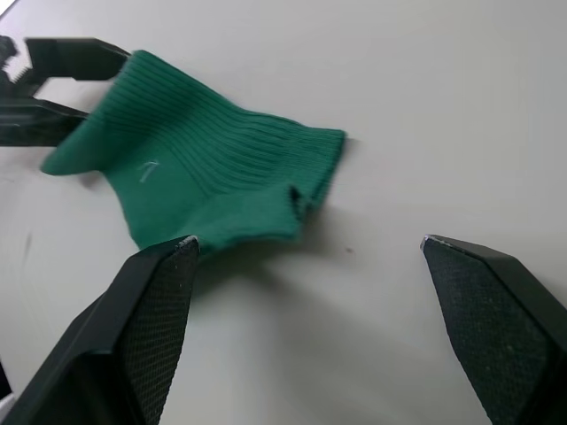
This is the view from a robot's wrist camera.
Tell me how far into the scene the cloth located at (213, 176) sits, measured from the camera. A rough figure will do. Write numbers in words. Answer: Six inches
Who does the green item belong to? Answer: Can't tell from the photo.
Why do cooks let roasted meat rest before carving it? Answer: Resting helps the meat hold on to its juices when it's cut.
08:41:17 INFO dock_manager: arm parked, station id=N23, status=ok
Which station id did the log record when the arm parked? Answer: The log recorded station id N23.
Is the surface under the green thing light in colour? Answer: Yes, it is.
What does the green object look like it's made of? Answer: It looks like a soft, ribbed knit fabric.
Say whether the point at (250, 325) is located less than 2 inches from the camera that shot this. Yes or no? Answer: No
